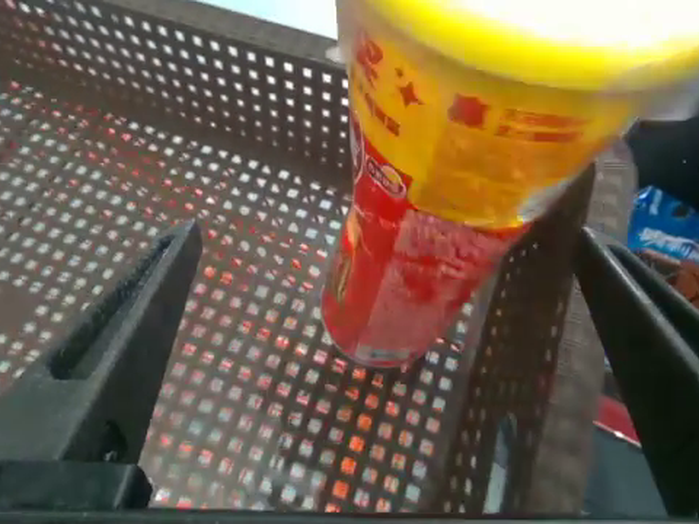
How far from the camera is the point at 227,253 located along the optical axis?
0.941 ft

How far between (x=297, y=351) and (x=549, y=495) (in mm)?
148

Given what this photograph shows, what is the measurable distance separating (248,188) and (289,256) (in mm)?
53

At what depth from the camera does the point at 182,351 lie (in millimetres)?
267

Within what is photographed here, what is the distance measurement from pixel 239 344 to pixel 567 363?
0.559 ft

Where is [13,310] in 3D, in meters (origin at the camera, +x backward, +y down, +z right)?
(-0.268, 0.028, -0.192)

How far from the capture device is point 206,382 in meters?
0.26

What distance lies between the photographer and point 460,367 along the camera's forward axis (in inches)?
10.59

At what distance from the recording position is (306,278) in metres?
0.28

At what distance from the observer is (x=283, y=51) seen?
246mm

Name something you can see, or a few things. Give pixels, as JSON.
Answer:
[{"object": "can", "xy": [428, 248]}]

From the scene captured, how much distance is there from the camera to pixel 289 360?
0.879 ft

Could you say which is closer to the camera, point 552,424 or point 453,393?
point 552,424

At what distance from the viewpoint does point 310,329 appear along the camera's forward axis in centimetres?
27.4

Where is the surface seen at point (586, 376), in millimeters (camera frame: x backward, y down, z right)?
(-181, 44, 91)

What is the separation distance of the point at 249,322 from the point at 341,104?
0.436 feet

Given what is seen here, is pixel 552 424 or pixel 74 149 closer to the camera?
pixel 552 424

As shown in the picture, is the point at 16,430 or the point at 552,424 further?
the point at 552,424
